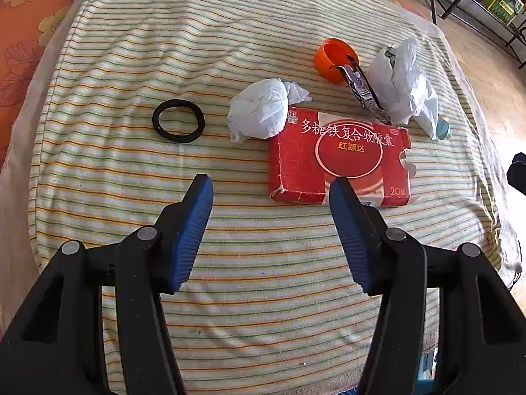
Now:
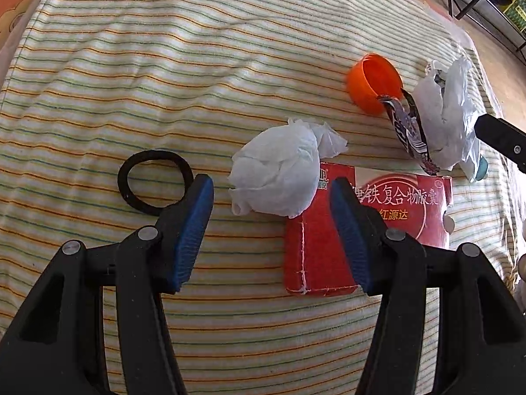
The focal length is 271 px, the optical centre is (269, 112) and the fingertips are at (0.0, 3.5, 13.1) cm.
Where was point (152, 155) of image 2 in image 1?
[176, 103]
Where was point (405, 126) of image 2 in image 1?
[356, 84]
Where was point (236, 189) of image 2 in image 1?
[233, 122]
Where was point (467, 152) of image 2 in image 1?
[417, 106]
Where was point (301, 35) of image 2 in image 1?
[279, 29]
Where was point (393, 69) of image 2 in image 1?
[351, 49]
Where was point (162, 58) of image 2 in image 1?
[179, 45]
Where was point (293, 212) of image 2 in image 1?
[271, 132]
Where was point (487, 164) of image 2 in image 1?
[449, 126]
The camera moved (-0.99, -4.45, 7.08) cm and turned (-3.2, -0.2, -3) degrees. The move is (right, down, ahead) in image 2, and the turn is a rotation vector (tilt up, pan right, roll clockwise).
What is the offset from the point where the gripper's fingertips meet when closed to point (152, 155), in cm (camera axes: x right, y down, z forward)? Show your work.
Match in image 1: (176, 103)
Lens distortion: small
Corrected for the turn = (176, 103) rotated by (3.2, 0.2, 3) degrees = (178, 83)
Disparity in y = 83 - 155 = -72 px
Pixels from centre = 83 - 112 = -29 px
Depth = (focal length · move down - pixels from centre · move ahead) / disparity = (271 · (-4.45) - (-29) · 7.08) / (-72) = (-1205.95 - (-205.32)) / (-72) = -1000.63 / (-72) = 13.9 cm
Right of the camera ≈ -6.5 cm
Down from the camera ≈ 2.4 cm
Offset = (right, down, depth) - fingertips = (-6.5, 2.4, 13.9) - (0.0, 3.5, 13.1) = (-6.5, -1.1, 0.8) cm
If I closed now, would that point be between the fingertips? no
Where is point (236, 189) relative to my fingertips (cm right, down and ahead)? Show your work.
Match in image 1: (233, 122)
Lens distortion: small
Corrected for the turn = (233, 122) rotated by (3.2, 0.2, 3) degrees = (234, 105)
Disparity in y = 105 - 189 = -84 px
Pixels from centre = 105 - 112 = -7 px
Depth = (focal length · move down - pixels from centre · move ahead) / disparity = (271 · (-4.45) - (-7) · 7.08) / (-84) = (-1205.95 - (-49.56)) / (-84) = -1156.39 / (-84) = 13.8 cm
Right of the camera ≈ -1.7 cm
Down from the camera ≈ 4.1 cm
Offset = (right, down, depth) - fingertips = (-1.7, 4.1, 13.8) - (0.0, 3.5, 13.1) = (-1.7, 0.6, 0.7) cm
If I closed now, would that point be between the fingertips? maybe
